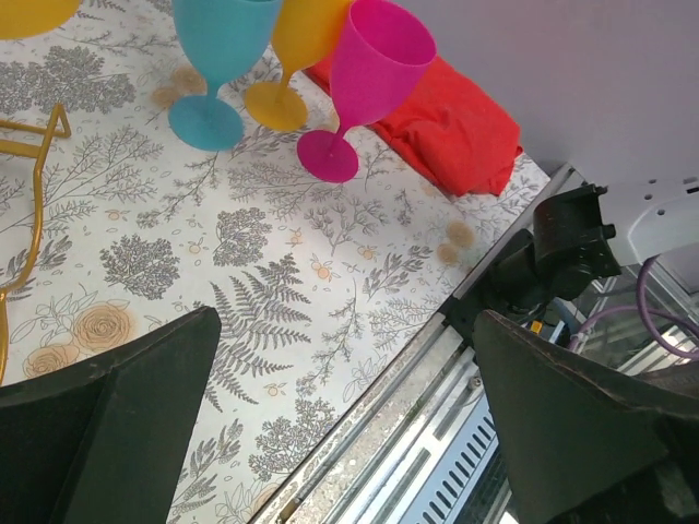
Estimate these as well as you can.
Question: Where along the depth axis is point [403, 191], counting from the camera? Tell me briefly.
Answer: Looks like 516 millimetres.

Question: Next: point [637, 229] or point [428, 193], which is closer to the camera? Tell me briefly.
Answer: point [637, 229]

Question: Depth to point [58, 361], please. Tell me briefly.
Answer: 303 millimetres, roughly.

